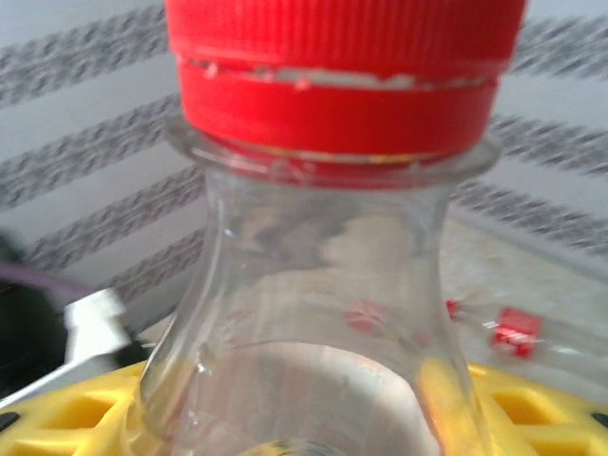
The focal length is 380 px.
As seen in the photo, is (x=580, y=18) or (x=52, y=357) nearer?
(x=52, y=357)

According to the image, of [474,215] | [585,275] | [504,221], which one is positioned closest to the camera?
[585,275]

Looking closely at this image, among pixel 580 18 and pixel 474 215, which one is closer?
pixel 580 18

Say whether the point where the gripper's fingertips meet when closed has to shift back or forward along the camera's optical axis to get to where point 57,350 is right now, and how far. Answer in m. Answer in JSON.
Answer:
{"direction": "forward", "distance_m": 0.117}

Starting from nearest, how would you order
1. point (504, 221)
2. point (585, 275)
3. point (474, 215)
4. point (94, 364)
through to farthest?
point (94, 364) < point (585, 275) < point (504, 221) < point (474, 215)

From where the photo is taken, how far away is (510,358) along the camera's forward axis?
51.4 cm

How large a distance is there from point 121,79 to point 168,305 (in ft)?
1.513

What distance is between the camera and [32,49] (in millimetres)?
531

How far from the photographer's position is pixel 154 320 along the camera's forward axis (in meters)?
0.808

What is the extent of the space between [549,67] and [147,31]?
60.4 cm

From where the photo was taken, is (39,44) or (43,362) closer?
(43,362)

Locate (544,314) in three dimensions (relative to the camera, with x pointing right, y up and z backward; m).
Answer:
(0.361, -0.125, -0.556)

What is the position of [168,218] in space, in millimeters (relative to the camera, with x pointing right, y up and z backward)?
(-270, 26, -744)

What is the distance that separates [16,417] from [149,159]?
2.232 ft

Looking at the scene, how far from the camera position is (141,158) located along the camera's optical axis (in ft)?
2.200

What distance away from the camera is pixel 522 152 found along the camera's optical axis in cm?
58.9

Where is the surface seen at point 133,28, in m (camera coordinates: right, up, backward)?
(-0.272, 0.324, -0.590)

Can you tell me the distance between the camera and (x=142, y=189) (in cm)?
69.3

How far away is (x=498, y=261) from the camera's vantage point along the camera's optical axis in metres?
0.661

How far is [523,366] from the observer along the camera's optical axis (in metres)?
0.502

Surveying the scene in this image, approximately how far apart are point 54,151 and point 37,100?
78mm

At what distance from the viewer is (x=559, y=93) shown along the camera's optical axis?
1.662 ft

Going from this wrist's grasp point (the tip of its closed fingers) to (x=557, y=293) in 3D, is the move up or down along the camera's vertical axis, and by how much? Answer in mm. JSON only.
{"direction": "down", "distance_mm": 61}

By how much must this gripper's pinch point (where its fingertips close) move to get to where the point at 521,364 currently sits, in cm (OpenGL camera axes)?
(29.5, -14.5, -41.2)

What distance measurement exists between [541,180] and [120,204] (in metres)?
0.719

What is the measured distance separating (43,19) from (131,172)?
24.9cm

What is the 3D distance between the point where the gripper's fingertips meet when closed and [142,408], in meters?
0.040
